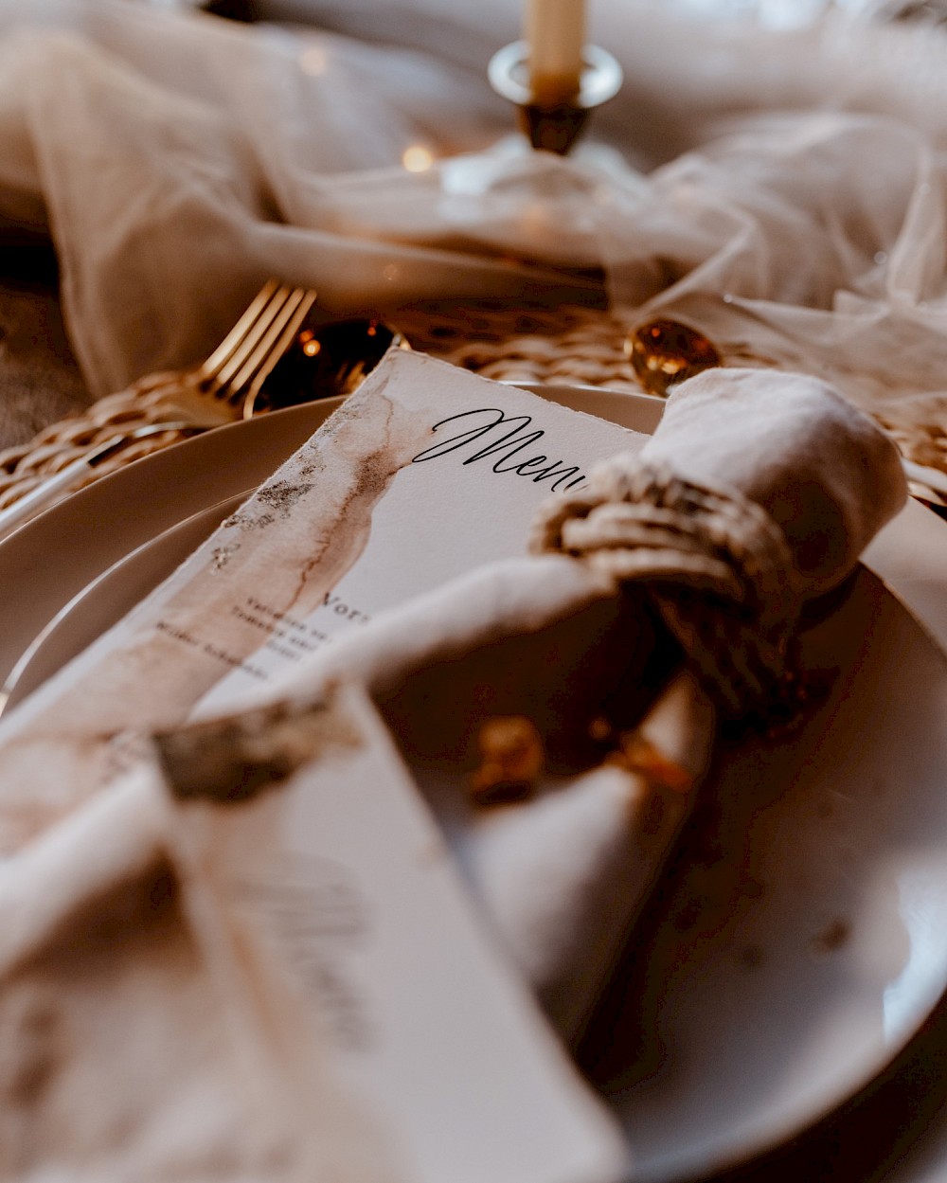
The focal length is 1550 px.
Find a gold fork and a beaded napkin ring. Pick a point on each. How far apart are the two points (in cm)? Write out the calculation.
Gold fork: pixel (242, 356), depth: about 52.9 cm
Beaded napkin ring: pixel (691, 574), depth: about 36.1 cm
Difference in the image plane: about 15.1 cm
Depth difference = 52.9 - 36.1 = 16.8 cm
Distance = sqrt(difference in the image plane^2 + depth difference^2) = sqrt(15.1^2 + 16.8^2) = 22.6 cm
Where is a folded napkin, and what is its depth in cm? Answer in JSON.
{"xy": [624, 654], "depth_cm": 37.4}
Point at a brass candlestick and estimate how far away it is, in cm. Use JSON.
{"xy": [553, 109], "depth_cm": 62.1}
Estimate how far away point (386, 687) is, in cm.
35.9
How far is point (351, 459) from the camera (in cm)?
42.8
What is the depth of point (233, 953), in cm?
32.5
